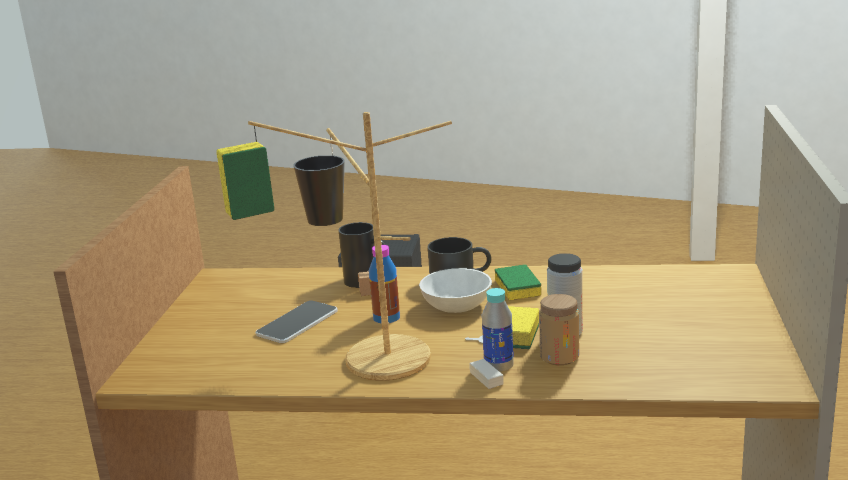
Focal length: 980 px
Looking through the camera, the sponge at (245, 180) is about 1.43 m away.
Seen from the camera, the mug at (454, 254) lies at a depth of 1.91 m.
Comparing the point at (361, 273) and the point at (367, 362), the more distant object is the point at (361, 273).
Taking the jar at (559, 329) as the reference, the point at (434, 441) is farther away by 1.46 m.
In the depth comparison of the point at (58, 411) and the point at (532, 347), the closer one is the point at (532, 347).
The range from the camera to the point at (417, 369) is 1.63 m.
